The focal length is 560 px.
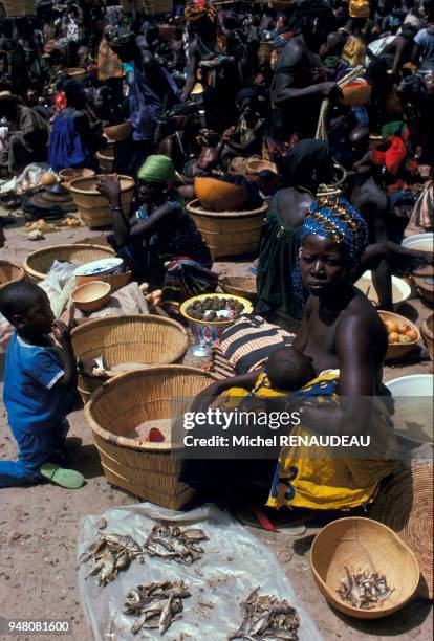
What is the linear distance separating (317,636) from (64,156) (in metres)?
6.71

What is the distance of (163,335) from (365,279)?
2.14 m

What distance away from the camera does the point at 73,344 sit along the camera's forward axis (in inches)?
143

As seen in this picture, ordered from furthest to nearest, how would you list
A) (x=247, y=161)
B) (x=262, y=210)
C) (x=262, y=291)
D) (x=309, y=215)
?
(x=247, y=161), (x=262, y=210), (x=262, y=291), (x=309, y=215)

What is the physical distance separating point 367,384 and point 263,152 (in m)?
5.81

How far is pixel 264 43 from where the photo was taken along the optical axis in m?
10.1

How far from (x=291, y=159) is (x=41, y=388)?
205 cm

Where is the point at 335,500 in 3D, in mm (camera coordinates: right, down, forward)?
(504, 761, 2391)

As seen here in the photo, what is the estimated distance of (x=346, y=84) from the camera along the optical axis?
17.0ft

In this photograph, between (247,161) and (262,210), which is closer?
(262,210)

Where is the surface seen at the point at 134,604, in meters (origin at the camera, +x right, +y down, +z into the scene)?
(-0.33, 1.14, 2.26)

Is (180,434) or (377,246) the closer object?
(180,434)

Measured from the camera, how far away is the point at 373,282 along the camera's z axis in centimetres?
446

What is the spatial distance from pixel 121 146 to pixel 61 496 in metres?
5.29

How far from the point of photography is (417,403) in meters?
3.27

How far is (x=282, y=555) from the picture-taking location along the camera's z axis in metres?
2.54

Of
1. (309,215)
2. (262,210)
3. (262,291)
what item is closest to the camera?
(309,215)

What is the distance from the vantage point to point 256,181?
243 inches

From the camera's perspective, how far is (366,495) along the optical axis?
240 centimetres

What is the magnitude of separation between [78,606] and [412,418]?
6.62 ft

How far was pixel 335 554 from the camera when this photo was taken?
2.45m

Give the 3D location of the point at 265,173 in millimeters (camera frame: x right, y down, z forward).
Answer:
(522, -1578, 6051)

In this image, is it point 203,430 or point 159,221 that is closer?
point 203,430
